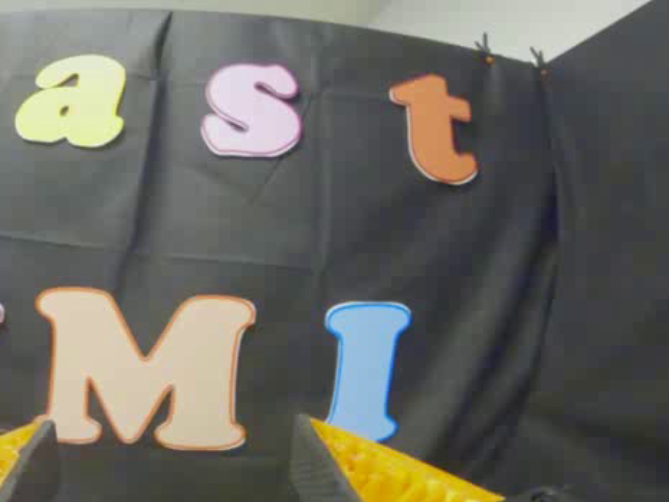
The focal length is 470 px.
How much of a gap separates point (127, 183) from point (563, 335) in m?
0.928

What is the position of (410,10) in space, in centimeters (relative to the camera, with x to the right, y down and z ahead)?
(44.9, -125.9, 195.0)

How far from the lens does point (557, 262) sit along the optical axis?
3.197ft

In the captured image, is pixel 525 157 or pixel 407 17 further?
pixel 407 17

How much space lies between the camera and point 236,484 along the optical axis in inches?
27.86

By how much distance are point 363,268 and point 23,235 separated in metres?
0.604

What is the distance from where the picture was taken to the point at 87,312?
679 mm

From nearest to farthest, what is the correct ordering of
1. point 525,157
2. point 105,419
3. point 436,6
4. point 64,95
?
1. point 105,419
2. point 64,95
3. point 525,157
4. point 436,6

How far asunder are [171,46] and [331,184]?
19.09 inches

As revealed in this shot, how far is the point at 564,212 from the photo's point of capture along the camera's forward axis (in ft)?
3.242

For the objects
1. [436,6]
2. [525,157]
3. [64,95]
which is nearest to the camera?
[64,95]

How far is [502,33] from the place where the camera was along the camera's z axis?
1.384m

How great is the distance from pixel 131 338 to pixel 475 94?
0.969 metres

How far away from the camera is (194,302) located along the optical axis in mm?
737

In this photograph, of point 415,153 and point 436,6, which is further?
point 436,6

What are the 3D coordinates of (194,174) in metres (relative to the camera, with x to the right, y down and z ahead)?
(-0.243, -0.156, 0.798)

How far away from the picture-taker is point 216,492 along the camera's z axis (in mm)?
694

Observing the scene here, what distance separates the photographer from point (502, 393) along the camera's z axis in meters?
0.889

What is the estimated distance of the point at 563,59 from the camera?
105.5 centimetres

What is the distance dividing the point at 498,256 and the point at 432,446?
0.436m

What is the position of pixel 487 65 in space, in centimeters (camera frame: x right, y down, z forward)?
(43.6, -53.2, 111.1)

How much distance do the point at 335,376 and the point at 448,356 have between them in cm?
22.5

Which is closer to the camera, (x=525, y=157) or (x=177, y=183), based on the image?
(x=177, y=183)
